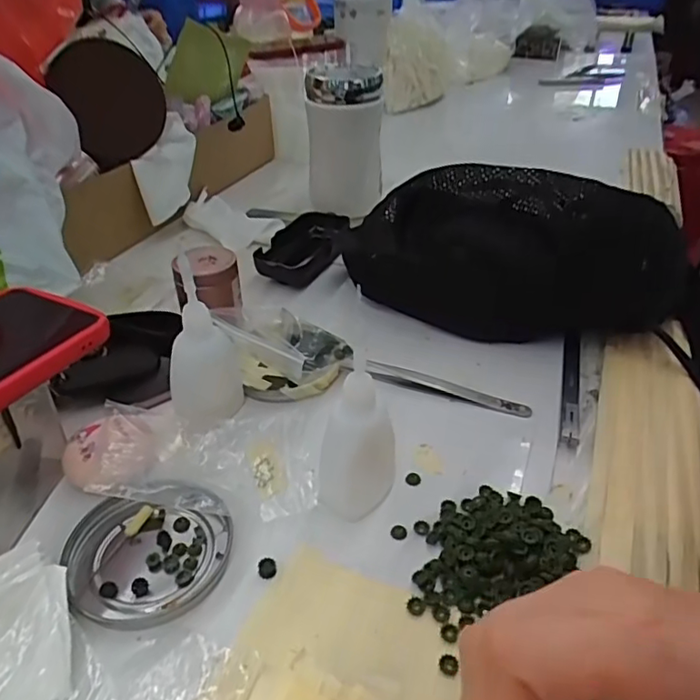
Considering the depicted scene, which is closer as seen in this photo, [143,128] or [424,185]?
[424,185]

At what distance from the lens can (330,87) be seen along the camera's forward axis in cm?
54.8

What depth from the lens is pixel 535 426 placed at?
36.9 cm

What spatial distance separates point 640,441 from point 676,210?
1.380ft

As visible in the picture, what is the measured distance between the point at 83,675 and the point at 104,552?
65mm

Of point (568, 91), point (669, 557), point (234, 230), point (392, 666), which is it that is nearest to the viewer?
point (392, 666)

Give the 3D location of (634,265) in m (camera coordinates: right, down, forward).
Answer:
(0.196, -0.059, 0.403)

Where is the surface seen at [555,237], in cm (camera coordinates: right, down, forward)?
(14.0, -7.6, 39.7)

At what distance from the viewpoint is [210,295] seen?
41.1 cm

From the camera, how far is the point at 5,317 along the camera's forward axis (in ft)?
1.561

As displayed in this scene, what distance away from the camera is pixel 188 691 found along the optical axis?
9.00 inches

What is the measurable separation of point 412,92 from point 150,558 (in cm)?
89.4

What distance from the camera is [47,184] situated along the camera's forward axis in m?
0.446

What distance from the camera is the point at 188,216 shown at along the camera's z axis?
610mm

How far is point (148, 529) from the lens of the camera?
305 mm

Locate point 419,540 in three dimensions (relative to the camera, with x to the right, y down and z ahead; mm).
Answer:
(36, 97, 299)

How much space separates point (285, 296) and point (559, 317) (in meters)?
0.225

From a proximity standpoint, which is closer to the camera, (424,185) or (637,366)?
(637,366)

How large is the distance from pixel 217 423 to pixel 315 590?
0.126 m

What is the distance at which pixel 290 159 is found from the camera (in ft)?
2.512

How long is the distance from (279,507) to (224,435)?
6.4cm

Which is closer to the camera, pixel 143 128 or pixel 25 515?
pixel 25 515

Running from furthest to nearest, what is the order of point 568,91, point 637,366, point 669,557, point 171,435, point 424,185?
point 568,91 > point 424,185 > point 637,366 > point 171,435 > point 669,557
